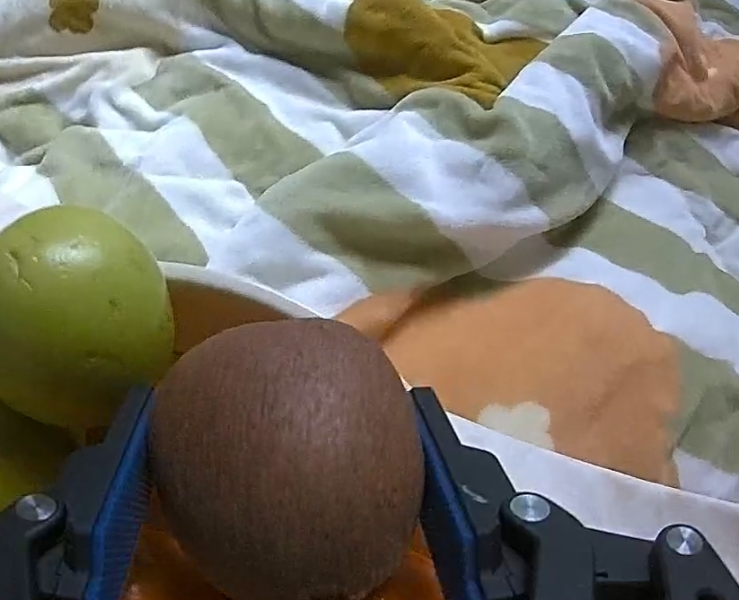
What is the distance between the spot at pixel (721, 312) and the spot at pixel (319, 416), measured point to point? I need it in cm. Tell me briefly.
Straight line: 41.3 cm.
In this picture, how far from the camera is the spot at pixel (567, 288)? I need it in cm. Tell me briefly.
Looks like 38.0 cm.
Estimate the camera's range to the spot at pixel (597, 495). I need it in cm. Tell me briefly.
Looks like 18.5 cm.
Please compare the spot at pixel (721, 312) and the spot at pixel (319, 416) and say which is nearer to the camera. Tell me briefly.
the spot at pixel (319, 416)
